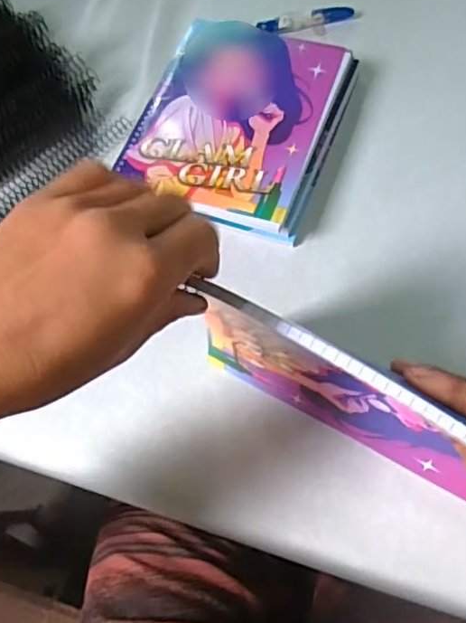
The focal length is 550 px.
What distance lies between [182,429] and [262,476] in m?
0.06

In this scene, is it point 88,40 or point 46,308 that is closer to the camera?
point 46,308

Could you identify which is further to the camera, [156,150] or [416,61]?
[416,61]

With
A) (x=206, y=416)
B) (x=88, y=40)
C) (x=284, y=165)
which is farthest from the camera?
(x=88, y=40)

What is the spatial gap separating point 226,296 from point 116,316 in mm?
74

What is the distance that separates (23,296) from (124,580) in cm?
37.7

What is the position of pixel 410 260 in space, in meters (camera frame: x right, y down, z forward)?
(0.140, -0.040, 0.430)

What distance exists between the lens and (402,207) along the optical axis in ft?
1.49

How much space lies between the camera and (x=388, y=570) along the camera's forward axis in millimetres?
337

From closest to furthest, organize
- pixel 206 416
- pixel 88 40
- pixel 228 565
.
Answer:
pixel 206 416 < pixel 228 565 < pixel 88 40

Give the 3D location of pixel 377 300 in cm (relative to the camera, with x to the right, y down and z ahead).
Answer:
(10.8, -0.8, 41.1)

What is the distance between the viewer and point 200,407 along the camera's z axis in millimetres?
386

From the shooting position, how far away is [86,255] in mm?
198

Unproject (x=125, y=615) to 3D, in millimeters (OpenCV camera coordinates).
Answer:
(-87, 249, 463)

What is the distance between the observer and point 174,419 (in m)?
0.38

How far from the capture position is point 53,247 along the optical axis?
0.661 ft

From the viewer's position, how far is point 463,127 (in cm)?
48.9

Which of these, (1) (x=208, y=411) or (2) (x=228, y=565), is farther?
(2) (x=228, y=565)

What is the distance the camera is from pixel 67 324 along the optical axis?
196 mm

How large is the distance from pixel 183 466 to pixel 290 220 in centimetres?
19.9

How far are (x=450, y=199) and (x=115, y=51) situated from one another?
0.36m

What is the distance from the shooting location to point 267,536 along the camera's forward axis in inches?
13.86

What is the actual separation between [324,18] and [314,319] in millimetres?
329
